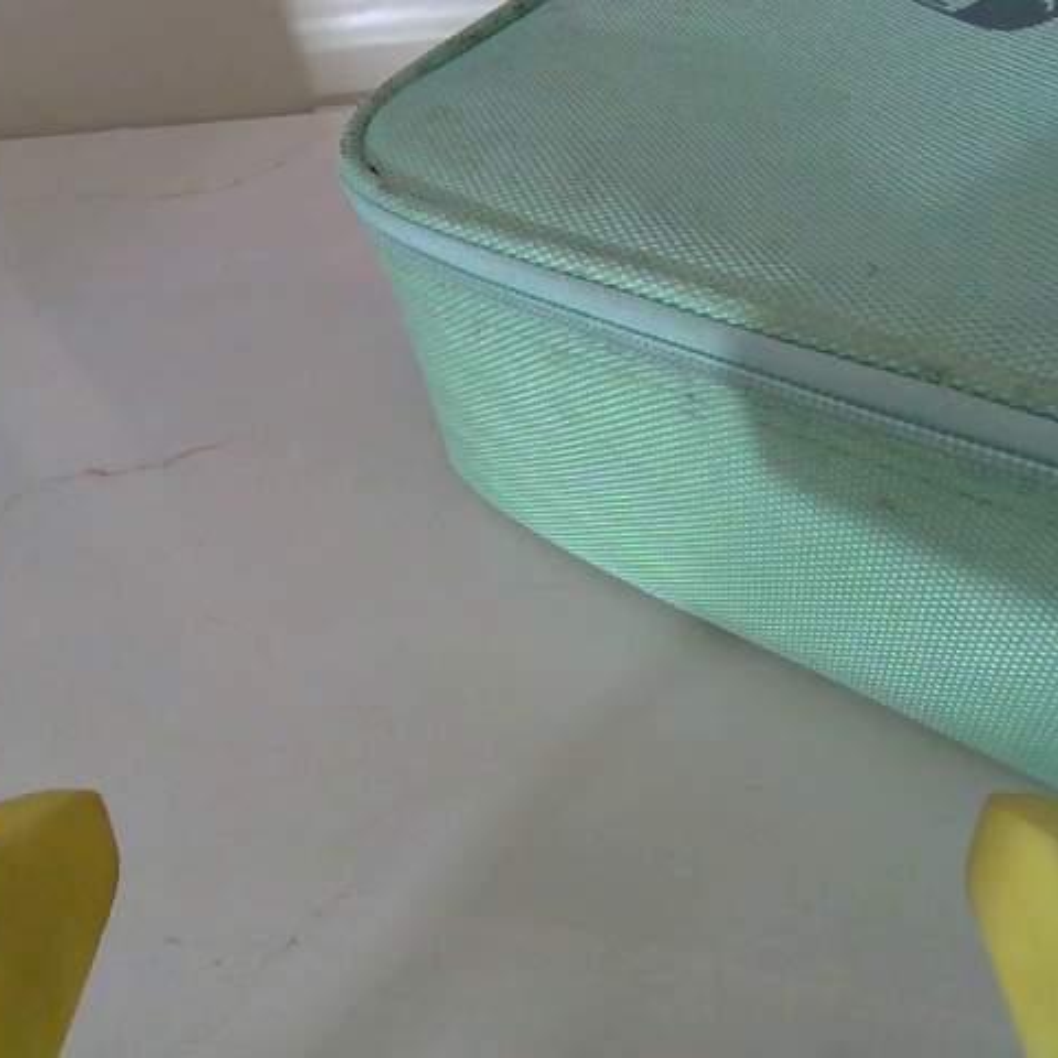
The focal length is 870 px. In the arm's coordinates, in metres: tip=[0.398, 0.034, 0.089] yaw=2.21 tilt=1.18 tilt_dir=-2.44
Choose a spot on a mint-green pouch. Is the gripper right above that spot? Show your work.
Mint-green pouch: pixel (821, 289)
Spot straight below the gripper: (605, 1002)
Gap right in the image ≈ 0.044 m
Gap up in the image ≈ 0.077 m
Image right, in the arm's axes = (cos(yaw), sin(yaw)) = (cos(2.21), sin(2.21)) = (-0.597, 0.803)
Image up, in the arm's axes = (-sin(yaw), cos(yaw)) = (-0.803, -0.597)
Move = gap right · image right + gap up · image up = 0.044 · (-0.597, 0.803) + 0.077 · (-0.803, -0.597) = (-0.088, -0.011) m
Goal = tip + move = (0.398, 0.034) + (-0.088, -0.011) = (0.310, 0.023) m
Distance to move = √((-0.088)² + (-0.011)²) = 0.089 m
Lined up (within 0.02 m)? 0.089 ≥ 0.02, so no
